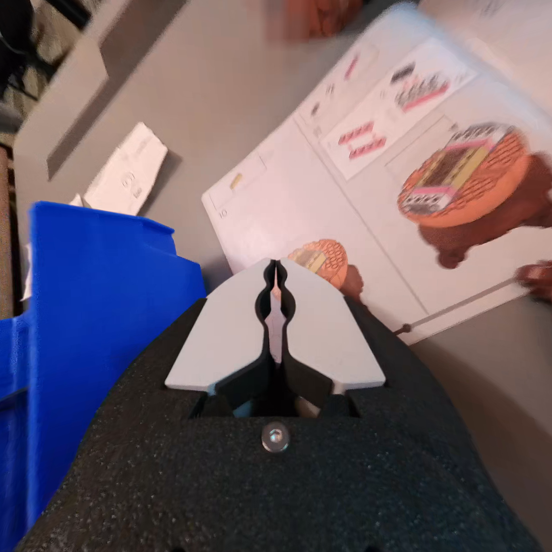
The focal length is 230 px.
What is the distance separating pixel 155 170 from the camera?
0.230 metres

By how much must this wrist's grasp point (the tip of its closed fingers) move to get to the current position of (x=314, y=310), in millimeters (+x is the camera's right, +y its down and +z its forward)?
(15, 22, -56)

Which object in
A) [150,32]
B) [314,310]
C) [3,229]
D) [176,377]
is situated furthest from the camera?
[3,229]

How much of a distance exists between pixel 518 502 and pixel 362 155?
0.624 feet

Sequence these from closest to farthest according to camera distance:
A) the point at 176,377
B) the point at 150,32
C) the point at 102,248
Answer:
the point at 176,377 < the point at 102,248 < the point at 150,32

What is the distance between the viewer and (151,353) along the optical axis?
7.3 cm

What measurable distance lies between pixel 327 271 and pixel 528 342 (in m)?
0.100

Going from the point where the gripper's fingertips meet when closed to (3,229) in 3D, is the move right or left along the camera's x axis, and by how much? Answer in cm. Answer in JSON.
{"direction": "left", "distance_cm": 42.8}

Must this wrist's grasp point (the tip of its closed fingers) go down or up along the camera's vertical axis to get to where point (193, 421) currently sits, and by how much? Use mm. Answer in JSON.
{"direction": "down", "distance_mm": 42}

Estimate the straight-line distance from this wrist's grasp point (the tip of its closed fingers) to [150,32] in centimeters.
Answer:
35.3

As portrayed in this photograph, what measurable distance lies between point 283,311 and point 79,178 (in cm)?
36.5

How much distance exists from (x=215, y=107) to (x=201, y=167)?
0.191ft

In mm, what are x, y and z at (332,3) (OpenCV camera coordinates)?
(37, -180, 153)

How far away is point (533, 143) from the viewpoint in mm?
113

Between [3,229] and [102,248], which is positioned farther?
[3,229]

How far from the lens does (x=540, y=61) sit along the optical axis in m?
0.116

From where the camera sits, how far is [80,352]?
0.302ft

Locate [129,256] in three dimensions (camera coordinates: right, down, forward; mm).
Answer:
(-81, -11, 128)

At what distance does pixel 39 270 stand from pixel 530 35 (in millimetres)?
255

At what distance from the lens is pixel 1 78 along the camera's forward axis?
4.275 feet

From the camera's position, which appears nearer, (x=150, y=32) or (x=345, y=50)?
(x=345, y=50)

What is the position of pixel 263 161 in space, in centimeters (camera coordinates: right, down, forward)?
(-1.0, -9.1, 18.4)

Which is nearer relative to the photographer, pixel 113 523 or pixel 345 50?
pixel 113 523

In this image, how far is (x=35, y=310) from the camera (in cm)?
8.5

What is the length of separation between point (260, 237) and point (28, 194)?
451mm

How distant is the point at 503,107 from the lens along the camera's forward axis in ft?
0.393

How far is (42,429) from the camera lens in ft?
0.249
